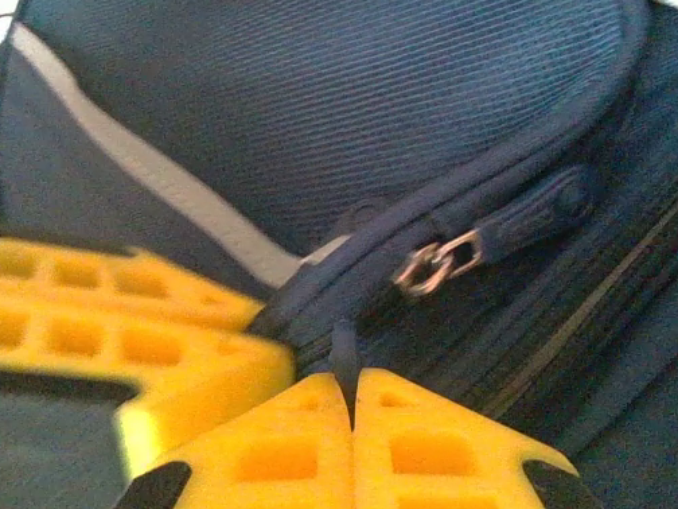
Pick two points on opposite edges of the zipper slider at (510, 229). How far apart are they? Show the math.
True span ≈ 4.6 cm
Edges: (400, 289), (594, 185)
Apparent span = √((594 − 400)² + (289 − 185)²) = 220 px
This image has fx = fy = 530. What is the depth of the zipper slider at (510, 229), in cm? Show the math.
Depth = focal length × true span ÷ apparent span = 530 × 4.6 ÷ 220 = 11.1 cm
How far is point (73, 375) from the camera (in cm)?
7.7
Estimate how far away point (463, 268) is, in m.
0.106
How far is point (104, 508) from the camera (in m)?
0.076
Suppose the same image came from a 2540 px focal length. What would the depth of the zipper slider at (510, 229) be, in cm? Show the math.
Depth = focal length × true span ÷ apparent span = 2540 × 4.6 ÷ 220 = 53.1 cm
